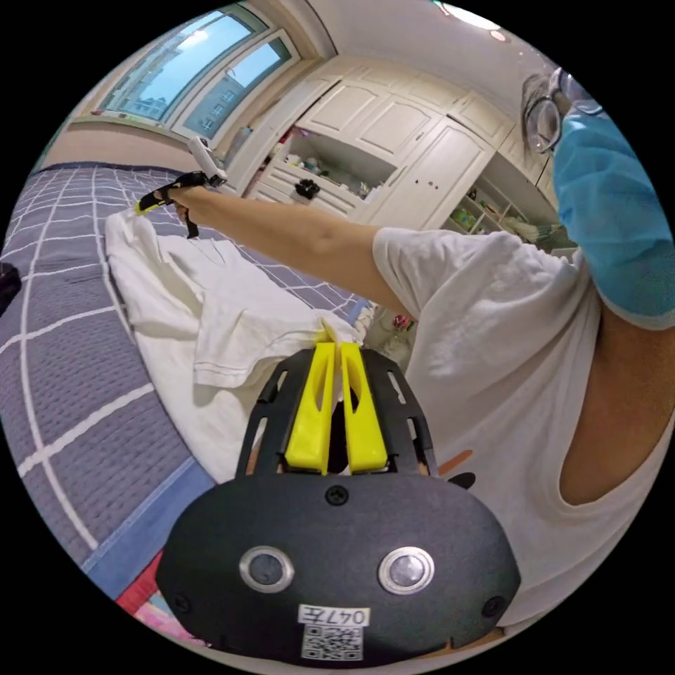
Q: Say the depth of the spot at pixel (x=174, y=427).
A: 19.5 cm
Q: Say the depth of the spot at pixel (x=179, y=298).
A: 37.6 cm
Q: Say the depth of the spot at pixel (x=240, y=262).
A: 75.8 cm
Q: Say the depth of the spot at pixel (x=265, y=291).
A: 70.0 cm
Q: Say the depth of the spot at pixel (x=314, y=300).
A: 95.9 cm
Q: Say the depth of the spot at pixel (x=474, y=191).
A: 170.1 cm
